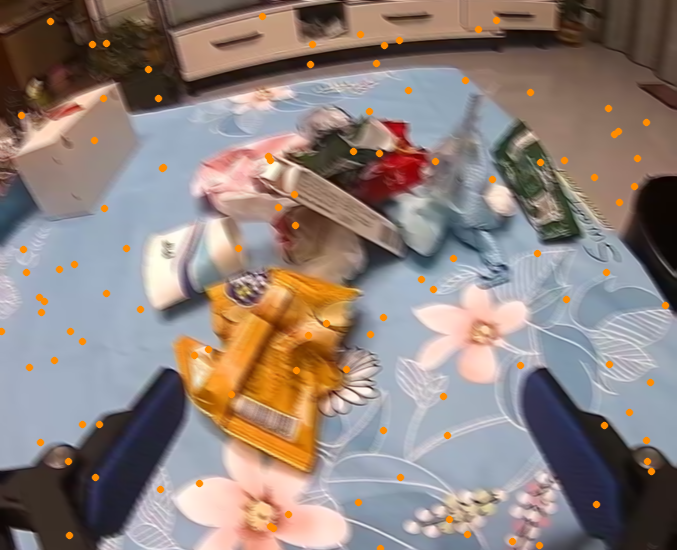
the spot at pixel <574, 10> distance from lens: 72.8 in
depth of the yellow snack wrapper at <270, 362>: 10.2 in
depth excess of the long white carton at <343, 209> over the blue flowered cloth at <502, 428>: 1.8 in
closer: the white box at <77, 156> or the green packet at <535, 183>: The green packet
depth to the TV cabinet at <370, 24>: 67.7 in
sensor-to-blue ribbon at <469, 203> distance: 13.2 in
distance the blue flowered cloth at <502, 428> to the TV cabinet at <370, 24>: 77.9 in
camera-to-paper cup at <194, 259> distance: 13.3 in
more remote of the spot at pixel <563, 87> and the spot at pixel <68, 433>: The spot at pixel <563, 87>
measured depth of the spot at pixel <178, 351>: 11.3 in
